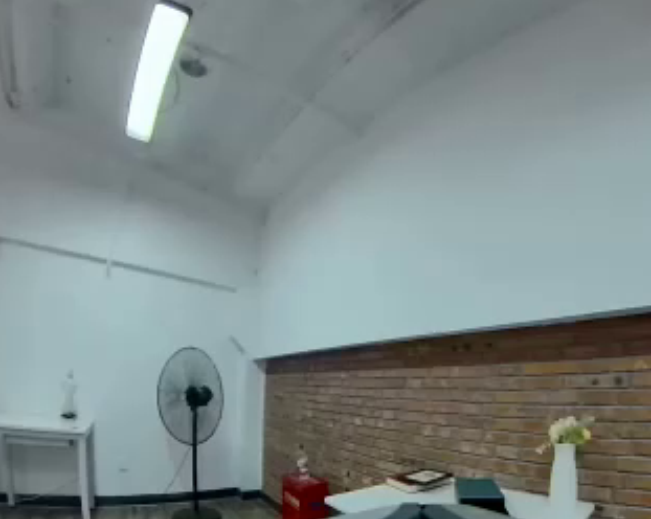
The box at 478,490 is at a depth of 2.5 ft.
From the box at 478,490 to the surface at 501,233 it is 3.3 ft.
The estimated depth of the surface at 501,233 from the camera is 3.9 ft.
The range from the camera to the surface at 354,216 is 7.3 ft.
The distance from the camera to the surface at 239,421 is 9.8 ft.
From the lens, the surface at 166,515 is about 7.0 ft away.
The camera is separated from the surface at 488,505 by 2.2 ft.
